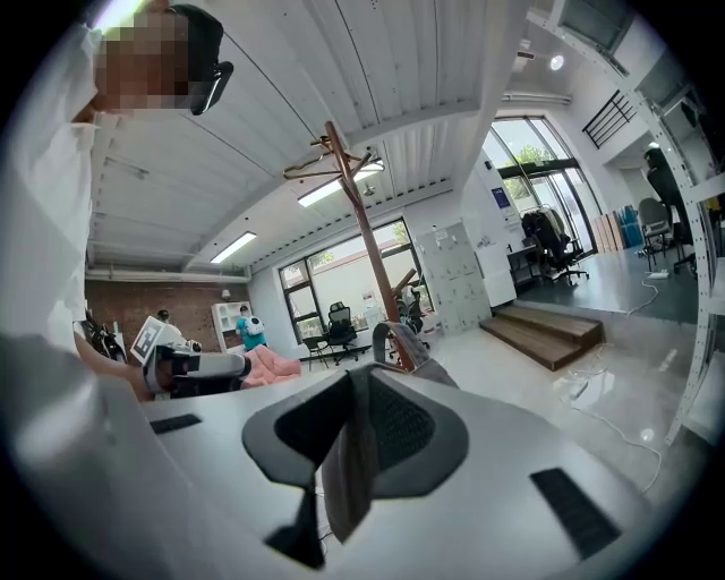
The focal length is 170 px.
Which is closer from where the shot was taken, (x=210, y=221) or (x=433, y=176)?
(x=210, y=221)

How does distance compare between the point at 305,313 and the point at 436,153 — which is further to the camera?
the point at 305,313

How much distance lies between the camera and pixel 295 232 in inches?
147.20

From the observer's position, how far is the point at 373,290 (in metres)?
3.481

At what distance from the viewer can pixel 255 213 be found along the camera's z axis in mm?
2543

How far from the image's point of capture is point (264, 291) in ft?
14.805

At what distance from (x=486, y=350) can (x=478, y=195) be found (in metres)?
3.150

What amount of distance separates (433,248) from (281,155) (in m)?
2.718

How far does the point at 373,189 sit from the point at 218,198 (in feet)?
7.517

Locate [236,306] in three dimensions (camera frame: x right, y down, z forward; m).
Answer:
(-3.323, 0.470, 3.944)

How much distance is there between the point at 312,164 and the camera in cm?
178.1

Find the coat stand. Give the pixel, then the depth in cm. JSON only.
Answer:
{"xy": [368, 235], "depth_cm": 48.6}

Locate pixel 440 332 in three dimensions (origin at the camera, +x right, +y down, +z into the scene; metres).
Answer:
(1.439, 0.805, 2.938)

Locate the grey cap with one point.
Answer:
[351,463]

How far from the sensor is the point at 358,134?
5.323ft

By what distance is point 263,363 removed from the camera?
1.985 m

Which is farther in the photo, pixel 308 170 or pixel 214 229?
pixel 214 229

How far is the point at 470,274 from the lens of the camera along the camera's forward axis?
8.845ft

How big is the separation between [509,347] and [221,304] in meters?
5.598
